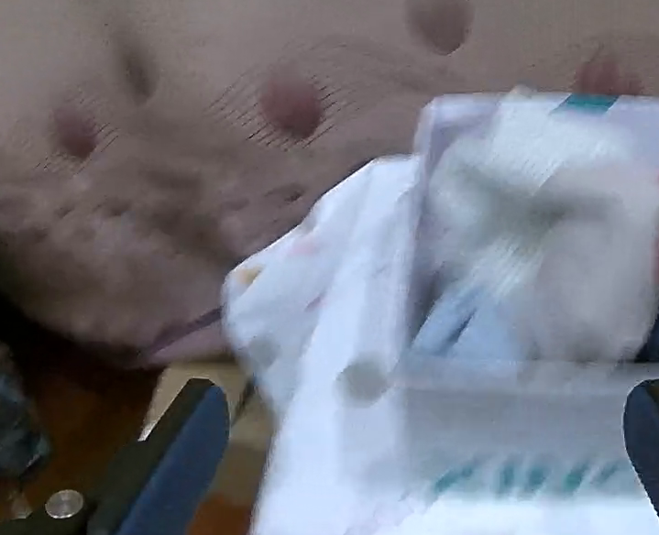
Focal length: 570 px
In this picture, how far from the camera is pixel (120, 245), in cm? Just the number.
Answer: 69.5
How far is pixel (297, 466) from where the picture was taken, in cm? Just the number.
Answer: 31.0
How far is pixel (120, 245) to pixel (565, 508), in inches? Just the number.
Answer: 23.8
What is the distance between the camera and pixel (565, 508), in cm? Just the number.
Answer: 25.8
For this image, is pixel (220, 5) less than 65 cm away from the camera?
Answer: Yep
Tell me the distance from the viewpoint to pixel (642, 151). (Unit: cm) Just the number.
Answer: 35.3
